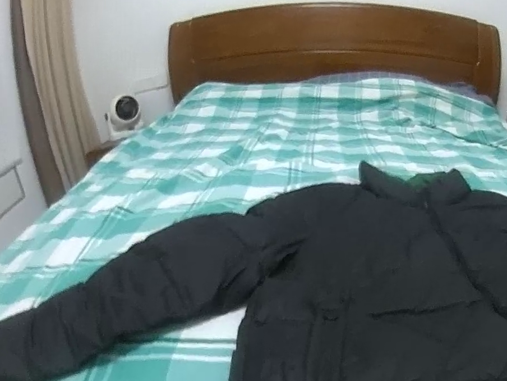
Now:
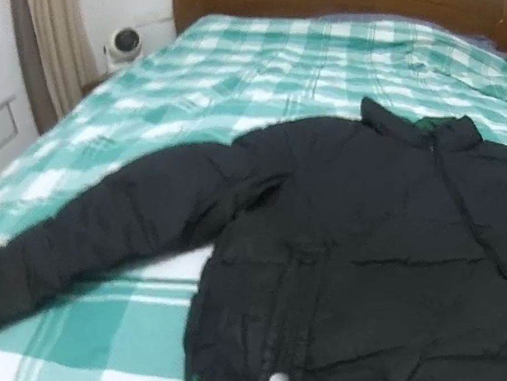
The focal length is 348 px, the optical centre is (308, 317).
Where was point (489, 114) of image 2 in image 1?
[475, 161]
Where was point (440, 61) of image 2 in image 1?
[425, 113]
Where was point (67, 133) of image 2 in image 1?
[82, 201]
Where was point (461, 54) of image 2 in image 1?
[444, 103]
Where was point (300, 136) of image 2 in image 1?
[309, 204]
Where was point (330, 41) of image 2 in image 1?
[321, 103]
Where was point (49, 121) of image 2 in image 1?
[55, 185]
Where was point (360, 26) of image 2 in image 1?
[347, 85]
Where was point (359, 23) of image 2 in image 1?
[347, 83]
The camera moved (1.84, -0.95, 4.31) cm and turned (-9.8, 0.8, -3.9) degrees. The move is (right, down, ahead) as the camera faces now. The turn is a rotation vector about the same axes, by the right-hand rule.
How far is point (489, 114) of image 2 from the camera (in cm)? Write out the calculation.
Match in image 1: (475, 161)
Lens distortion: too large to triangulate
Estimated depth: about 68.9 cm
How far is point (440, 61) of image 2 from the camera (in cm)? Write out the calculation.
Match in image 1: (425, 113)
Lens distortion: too large to triangulate
Estimated depth: about 101.1 cm
